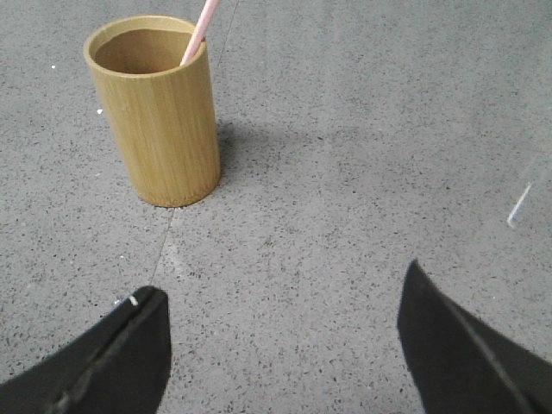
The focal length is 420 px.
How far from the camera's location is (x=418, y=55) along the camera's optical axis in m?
0.521

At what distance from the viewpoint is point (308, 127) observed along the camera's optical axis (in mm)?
435

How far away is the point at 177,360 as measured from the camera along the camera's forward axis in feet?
0.930

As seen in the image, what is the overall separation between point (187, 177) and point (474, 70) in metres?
0.367

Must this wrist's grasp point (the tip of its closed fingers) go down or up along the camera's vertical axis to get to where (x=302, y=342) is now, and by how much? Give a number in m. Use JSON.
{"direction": "down", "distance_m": 0.067}

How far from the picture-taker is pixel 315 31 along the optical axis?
0.560 metres

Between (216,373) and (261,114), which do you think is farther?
(261,114)

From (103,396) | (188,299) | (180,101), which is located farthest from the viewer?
(188,299)

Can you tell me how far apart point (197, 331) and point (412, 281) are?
21.8 centimetres

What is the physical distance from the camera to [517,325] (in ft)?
0.977

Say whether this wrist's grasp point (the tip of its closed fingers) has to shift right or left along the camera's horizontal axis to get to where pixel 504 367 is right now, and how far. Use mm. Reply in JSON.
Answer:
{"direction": "right", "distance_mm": 36}

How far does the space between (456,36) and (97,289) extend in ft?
1.683

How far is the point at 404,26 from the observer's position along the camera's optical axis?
56.6 centimetres

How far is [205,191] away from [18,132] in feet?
0.705

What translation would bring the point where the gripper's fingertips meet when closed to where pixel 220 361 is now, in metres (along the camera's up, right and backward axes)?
(-0.077, -0.038, -0.166)

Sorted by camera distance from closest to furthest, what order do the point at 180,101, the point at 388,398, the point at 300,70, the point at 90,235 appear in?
the point at 388,398 → the point at 180,101 → the point at 90,235 → the point at 300,70

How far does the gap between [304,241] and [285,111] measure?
0.550 feet

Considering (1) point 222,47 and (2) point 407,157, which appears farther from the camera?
(1) point 222,47

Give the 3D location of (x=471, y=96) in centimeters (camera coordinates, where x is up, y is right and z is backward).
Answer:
(11.0, 21.7, -46.8)

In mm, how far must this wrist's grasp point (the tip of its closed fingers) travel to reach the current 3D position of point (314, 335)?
190

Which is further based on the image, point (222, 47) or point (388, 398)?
point (222, 47)

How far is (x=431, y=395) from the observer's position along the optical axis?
95mm

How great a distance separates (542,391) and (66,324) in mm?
305

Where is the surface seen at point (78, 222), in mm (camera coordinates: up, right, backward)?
(-21, -162, -357)

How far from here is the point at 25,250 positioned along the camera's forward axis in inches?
13.36

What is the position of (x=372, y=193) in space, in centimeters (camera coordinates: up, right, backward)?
(0.3, 8.8, -37.7)

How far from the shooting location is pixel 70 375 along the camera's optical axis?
0.073 meters
